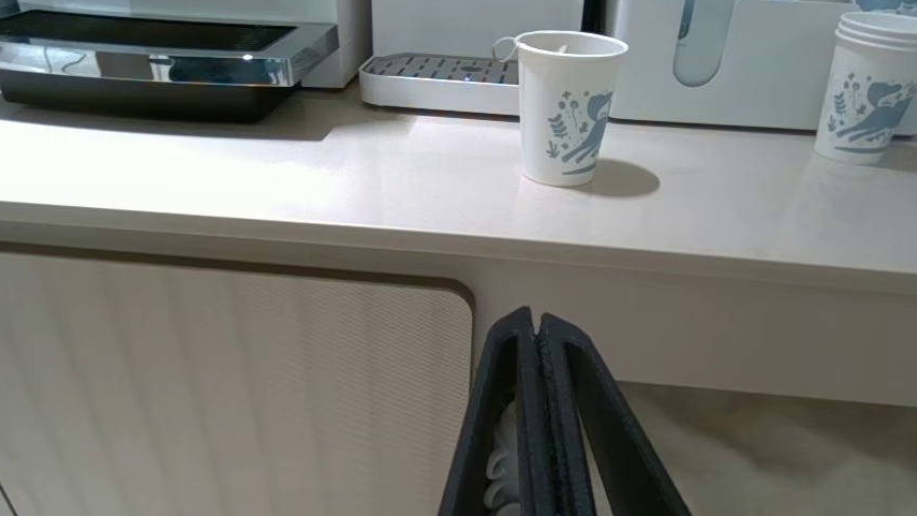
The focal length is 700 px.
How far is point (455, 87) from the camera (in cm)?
59.0
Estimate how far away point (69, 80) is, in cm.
54.4
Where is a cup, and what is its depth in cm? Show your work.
Position in the image: (891, 43)
Edges: (868, 164), (896, 14)
Size in the image = sqrt((896 - 868)^2 + (164 - 14)^2) = 153 px
True size ≈ 11.1 cm
Distance from the camera = focal length * true size / size in the image = 700 * 11.1 / 153 = 50.8 cm
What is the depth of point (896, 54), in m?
0.499
